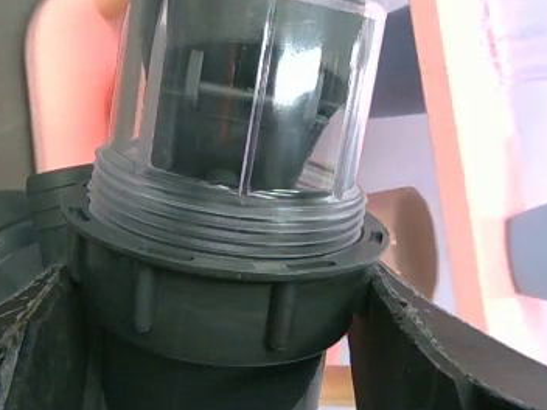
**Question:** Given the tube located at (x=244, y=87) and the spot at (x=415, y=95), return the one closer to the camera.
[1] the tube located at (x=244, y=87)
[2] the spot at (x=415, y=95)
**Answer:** [1]

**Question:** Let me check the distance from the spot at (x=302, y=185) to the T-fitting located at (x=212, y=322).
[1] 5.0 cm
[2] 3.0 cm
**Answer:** [2]

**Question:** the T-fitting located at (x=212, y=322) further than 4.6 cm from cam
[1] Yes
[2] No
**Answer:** [1]

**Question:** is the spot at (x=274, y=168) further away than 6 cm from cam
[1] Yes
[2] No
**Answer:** [1]

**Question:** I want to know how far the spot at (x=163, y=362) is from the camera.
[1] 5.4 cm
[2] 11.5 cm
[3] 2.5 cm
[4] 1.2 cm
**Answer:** [2]

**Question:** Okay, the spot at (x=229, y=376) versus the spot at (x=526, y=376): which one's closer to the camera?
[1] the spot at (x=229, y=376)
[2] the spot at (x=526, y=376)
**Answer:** [2]

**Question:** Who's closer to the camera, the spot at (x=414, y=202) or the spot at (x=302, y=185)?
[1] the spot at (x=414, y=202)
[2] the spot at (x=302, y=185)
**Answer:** [2]

